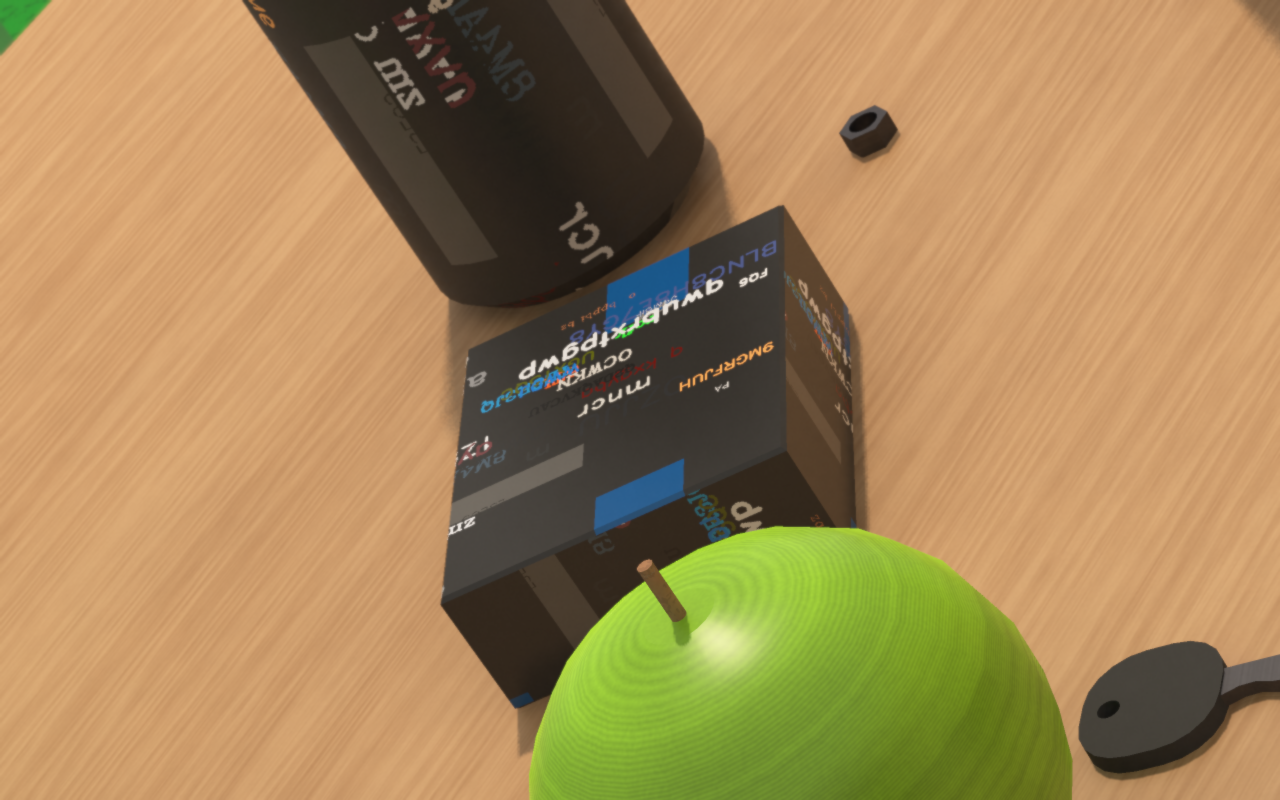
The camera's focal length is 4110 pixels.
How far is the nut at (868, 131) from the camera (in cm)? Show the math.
True span ≈ 1.0 cm
Opposite edges: (845, 143), (891, 120)
Span in pixels = √((891 - 845)² + (143 - 120)²) = 51 px
Distance = focal length × true span / span in pixels = 4110 × 1.0 / 51 = 80.6 cm
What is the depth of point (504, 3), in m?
0.82
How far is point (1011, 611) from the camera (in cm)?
68.9
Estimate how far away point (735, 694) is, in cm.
57.9
